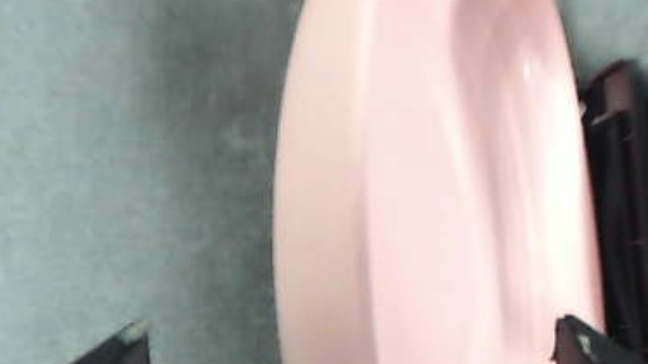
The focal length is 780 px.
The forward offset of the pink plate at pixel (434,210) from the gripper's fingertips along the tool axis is 10 centimetres.
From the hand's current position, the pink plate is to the right.
